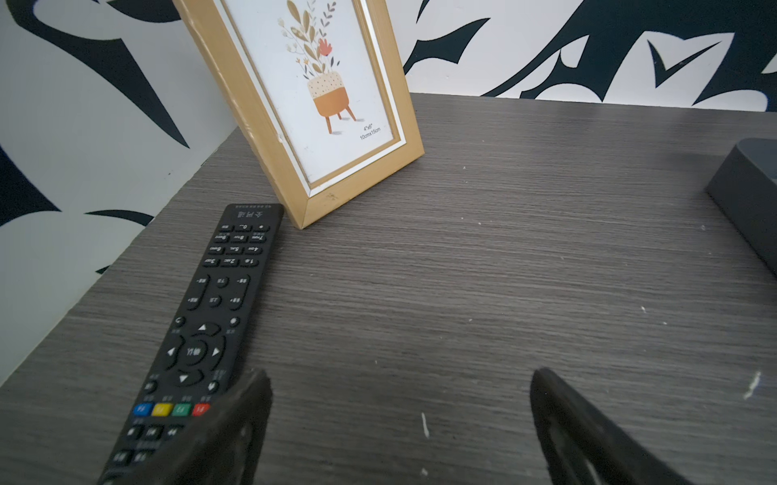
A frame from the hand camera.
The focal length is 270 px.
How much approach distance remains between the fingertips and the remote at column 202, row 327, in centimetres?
5.5 centimetres more.
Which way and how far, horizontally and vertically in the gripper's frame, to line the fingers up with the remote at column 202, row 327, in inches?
The sideways and vertical offset from the gripper's axis to the remote at column 202, row 327 is 4.4 inches to the left and 1.1 inches down.
